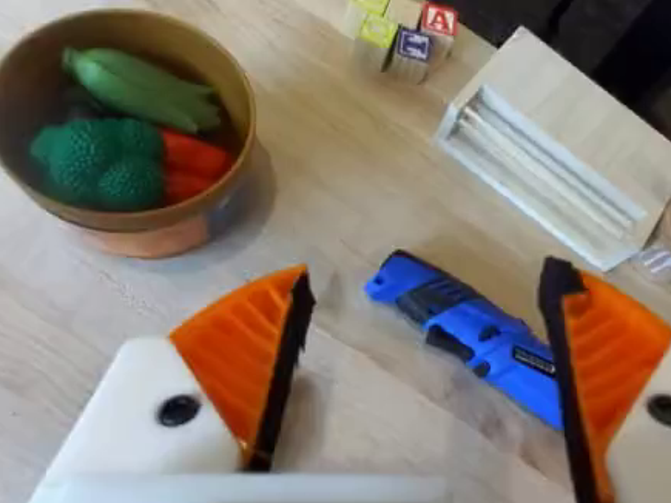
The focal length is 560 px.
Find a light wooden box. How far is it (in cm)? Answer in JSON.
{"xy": [559, 145], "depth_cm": 48.2}
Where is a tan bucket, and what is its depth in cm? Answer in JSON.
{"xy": [142, 230], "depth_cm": 32.9}
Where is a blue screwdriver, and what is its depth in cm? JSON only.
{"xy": [474, 334], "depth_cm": 40.8}
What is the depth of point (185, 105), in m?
0.39
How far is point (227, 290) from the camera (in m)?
0.42
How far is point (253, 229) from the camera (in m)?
0.45
